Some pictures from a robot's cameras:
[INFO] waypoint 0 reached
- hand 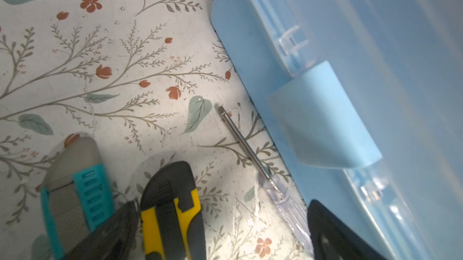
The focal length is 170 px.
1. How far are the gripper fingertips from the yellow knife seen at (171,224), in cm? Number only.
4.1
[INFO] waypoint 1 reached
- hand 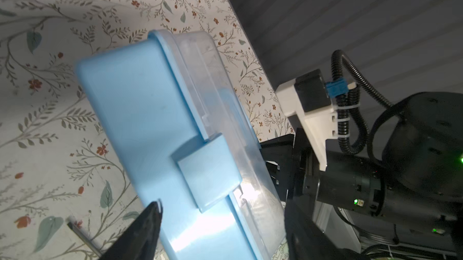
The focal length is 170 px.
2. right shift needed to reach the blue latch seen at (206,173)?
no
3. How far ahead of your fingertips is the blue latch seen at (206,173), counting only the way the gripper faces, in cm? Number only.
4.8
